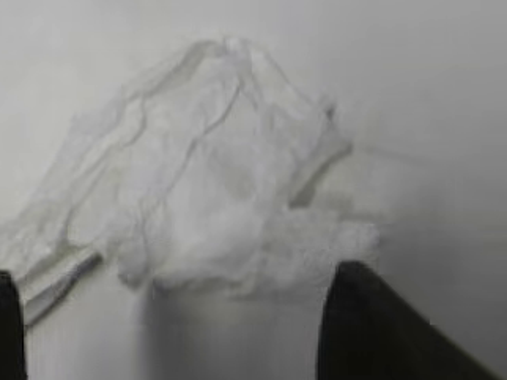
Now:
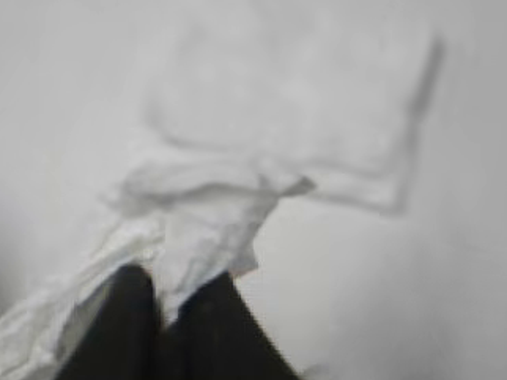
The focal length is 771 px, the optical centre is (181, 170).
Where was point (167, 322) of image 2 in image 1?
on the gripper
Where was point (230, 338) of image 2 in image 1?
on the gripper
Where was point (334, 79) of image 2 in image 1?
out of view
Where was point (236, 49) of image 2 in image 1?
out of view
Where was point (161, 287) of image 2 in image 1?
moved
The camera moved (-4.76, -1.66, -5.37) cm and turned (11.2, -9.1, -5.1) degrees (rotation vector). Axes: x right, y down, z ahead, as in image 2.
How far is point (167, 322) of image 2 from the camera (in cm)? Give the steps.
In image 1: it moves with the camera, so can't triangulate
Estimated depth ~ 10.8 cm
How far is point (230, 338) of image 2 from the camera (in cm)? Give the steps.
In image 1: it moves with the camera, so can't triangulate
Estimated depth ~ 9.5 cm
